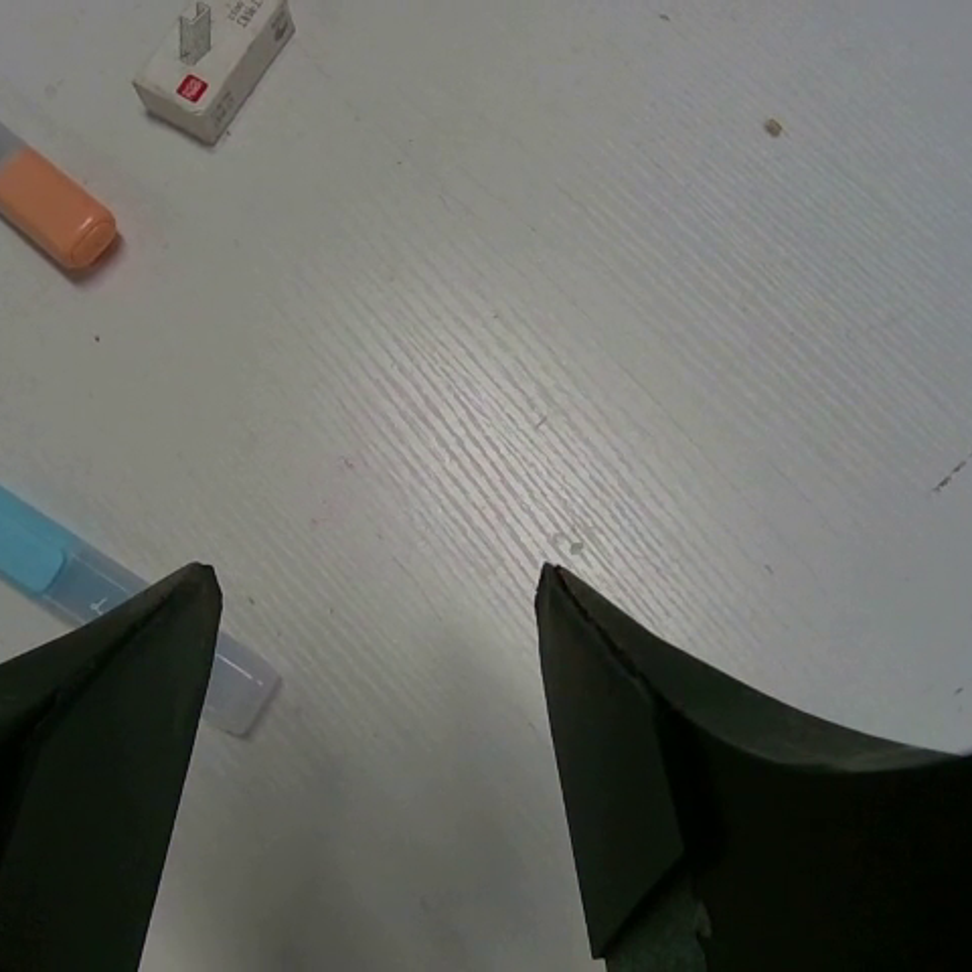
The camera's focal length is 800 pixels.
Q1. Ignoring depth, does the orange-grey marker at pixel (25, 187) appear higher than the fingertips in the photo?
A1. Yes.

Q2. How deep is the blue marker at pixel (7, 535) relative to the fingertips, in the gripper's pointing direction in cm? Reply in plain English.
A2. About 6 cm along the axis.

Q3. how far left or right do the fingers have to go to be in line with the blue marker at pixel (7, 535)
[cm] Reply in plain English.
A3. Close to 12 cm left.

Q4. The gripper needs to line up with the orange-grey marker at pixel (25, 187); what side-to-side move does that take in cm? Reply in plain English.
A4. Probably 12 cm left.

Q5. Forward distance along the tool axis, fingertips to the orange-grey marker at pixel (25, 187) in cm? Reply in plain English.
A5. Still 16 cm.

